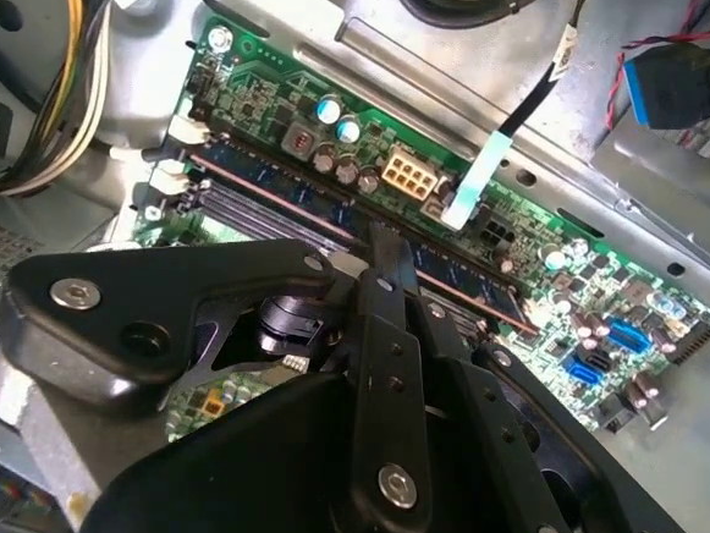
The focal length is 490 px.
[request] What's the depth to point 456,39, in cm? Use a full sentence.
[reply] Relative to the camera, point 456,39 sits at a depth of 17.6 cm.
[request] depth of point 566,434
I need it in cm. Use a full sentence.
[reply] In camera coordinates, point 566,434 has a depth of 9.6 cm.
[request] How far does the camera sit from point 704,72, in cm? Use a full sentence.
[reply] From the lens, point 704,72 is about 12.5 cm away.
[request] How far from the camera would you say point 304,317 is, in cm? Use a full sentence.
[reply] The camera depth at point 304,317 is 11.0 cm.
[request] What's the distance from my viewpoint to point 667,346, in cm? Use a full sentence.
[reply] From the lens, point 667,346 is about 21.4 cm away.
[request] How far is point 604,5 from point 456,39, in cm? Use a full sentence.
[reply] The estimated distance from point 456,39 to point 604,5 is 5.2 cm.
[request] Roughly how far is point 667,346 from point 704,72 in the actual scene, in cm? Use a full sentence.
[reply] The direct distance between point 667,346 and point 704,72 works out to 13.5 cm.
[request] What's the 3D distance point 405,204 to point 304,317, in cm? Use a full sentence.
[reply] Taking depth into account, point 405,204 and point 304,317 are 9.1 cm apart.
